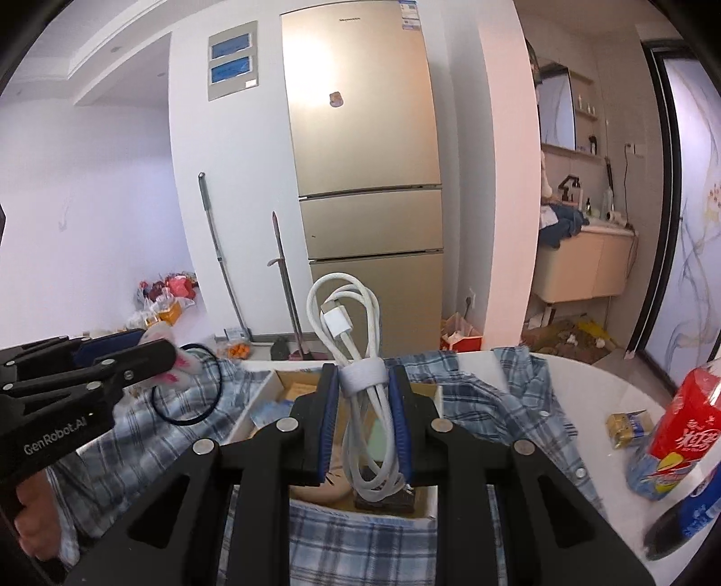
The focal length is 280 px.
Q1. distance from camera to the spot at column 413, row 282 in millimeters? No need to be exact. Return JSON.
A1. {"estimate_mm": 1087}

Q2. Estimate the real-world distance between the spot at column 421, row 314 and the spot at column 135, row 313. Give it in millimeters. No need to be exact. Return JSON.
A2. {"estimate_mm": 2785}

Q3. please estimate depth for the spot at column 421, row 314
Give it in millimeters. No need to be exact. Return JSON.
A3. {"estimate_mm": 1156}

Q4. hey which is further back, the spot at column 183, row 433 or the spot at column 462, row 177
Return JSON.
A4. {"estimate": "spot at column 462, row 177"}

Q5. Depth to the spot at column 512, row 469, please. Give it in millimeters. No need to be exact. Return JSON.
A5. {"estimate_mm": 57}

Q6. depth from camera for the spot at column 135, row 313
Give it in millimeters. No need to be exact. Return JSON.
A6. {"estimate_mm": 2185}

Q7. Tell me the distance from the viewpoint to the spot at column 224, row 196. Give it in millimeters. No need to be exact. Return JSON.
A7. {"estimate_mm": 1423}

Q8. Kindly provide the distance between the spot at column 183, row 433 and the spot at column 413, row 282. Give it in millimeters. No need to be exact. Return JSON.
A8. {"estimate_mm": 949}

